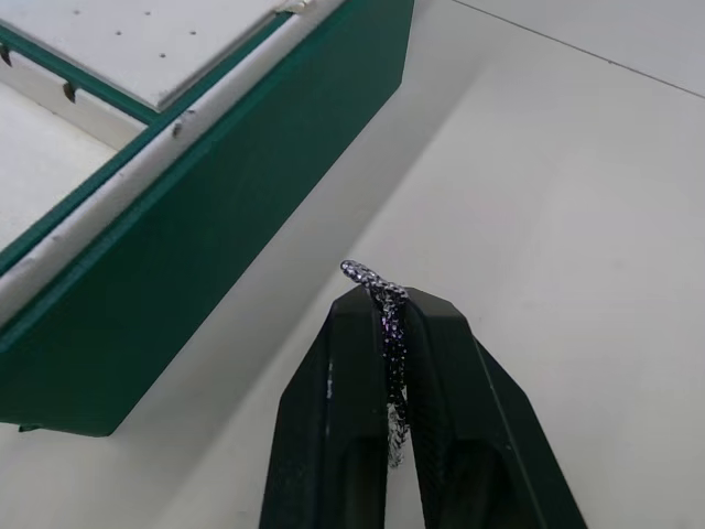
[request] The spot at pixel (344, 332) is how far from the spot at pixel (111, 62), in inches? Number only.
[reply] 3.6
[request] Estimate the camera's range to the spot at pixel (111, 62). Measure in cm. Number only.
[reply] 10.6
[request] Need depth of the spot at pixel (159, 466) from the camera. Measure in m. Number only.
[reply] 0.112
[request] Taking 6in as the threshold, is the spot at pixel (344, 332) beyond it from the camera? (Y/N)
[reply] N
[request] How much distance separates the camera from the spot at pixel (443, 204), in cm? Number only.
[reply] 15.3
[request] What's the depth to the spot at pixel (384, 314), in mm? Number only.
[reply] 90
